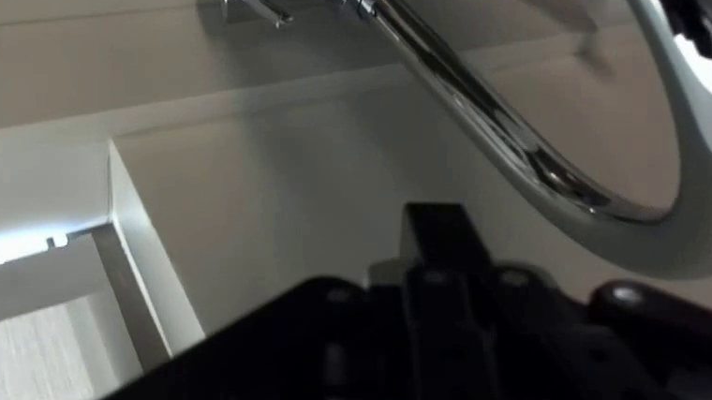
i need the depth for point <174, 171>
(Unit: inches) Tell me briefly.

Measured from the camera, point <174, 171> is 16.2 in away.

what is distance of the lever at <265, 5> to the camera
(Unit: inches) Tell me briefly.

The range from the camera to the lever at <265, 5> is 16.4 in.

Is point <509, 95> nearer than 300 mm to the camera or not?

Nope

